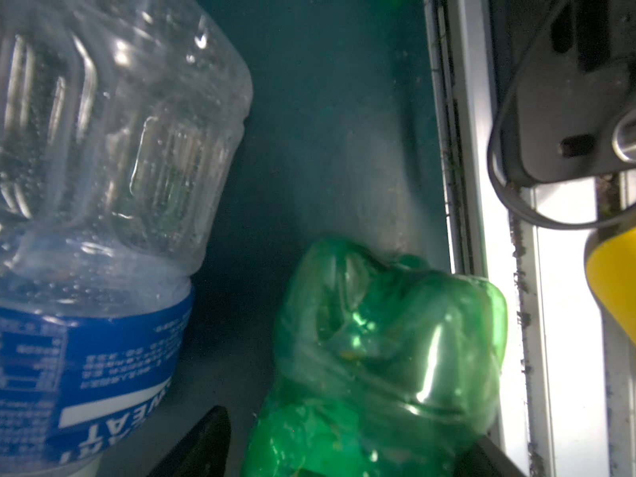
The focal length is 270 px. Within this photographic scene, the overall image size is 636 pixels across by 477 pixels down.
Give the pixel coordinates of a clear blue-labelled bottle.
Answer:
(74,207)

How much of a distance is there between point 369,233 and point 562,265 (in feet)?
0.238

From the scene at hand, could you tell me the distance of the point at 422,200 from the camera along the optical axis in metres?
0.103

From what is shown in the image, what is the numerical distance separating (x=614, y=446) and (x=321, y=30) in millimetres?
191

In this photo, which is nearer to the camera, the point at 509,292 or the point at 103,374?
the point at 103,374

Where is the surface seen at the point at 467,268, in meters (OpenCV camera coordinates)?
(0.059, 0.012, 0.102)

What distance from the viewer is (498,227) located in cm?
9.8

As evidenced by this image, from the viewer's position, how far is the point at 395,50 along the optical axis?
103 mm

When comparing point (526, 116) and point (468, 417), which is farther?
point (526, 116)

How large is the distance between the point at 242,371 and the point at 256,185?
0.251 ft

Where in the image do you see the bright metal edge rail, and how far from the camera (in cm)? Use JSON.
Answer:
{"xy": [484, 186], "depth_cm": 9.8}

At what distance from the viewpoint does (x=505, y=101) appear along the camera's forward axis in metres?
0.091

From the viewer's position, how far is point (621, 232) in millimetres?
91

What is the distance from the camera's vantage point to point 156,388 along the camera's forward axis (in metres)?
0.092

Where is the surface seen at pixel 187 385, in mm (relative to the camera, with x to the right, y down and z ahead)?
(-60, 64, 122)

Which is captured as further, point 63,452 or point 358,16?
point 358,16

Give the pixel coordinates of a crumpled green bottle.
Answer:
(384, 351)

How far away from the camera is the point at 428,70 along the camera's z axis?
10.1 cm

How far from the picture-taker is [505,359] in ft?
0.332

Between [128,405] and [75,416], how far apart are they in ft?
0.042
